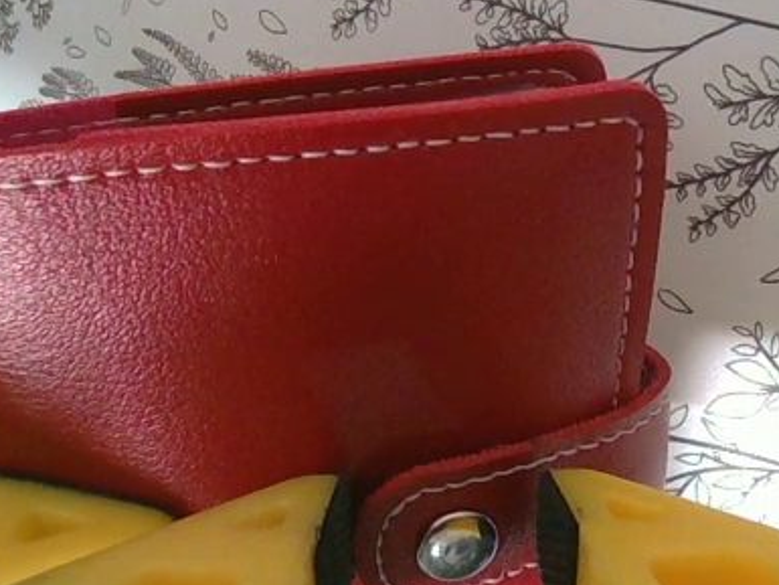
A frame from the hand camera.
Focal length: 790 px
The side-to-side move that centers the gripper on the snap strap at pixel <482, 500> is 4 mm to the right.
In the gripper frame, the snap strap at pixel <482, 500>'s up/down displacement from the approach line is 3 mm up.
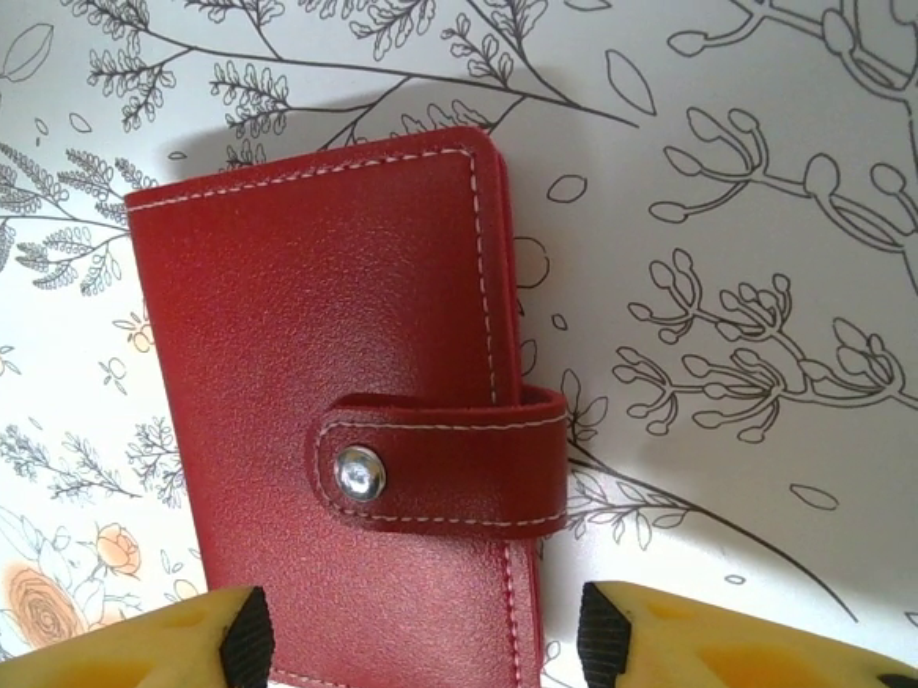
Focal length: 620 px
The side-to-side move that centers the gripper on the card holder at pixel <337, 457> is 15 mm to the left.
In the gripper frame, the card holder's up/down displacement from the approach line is 16 mm up.
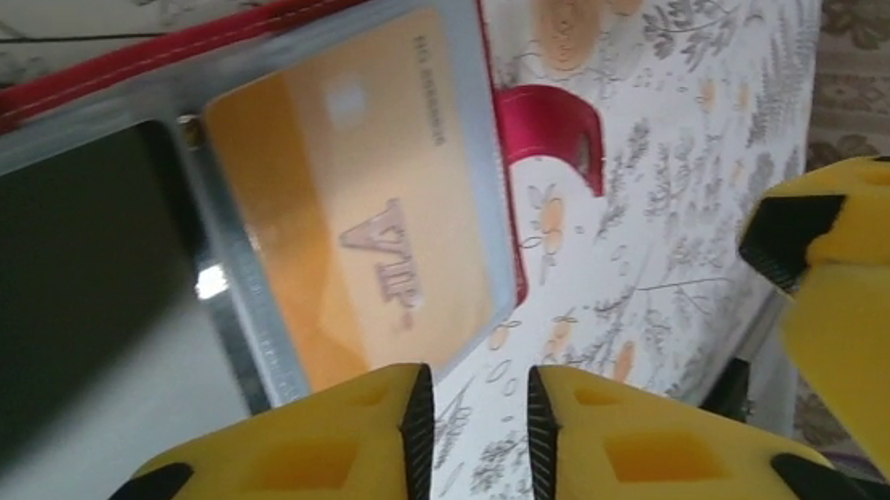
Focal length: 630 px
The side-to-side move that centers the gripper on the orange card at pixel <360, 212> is 24 mm to the left.
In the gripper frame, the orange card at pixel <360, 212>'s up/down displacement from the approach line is 8 mm up.
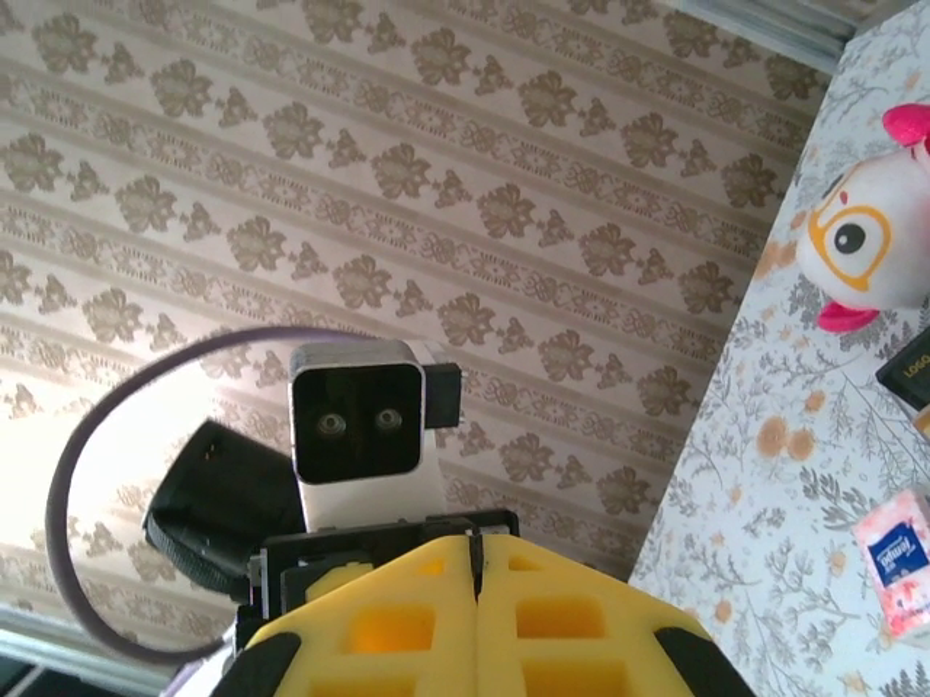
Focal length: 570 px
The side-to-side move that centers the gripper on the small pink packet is 251 mm to the right.
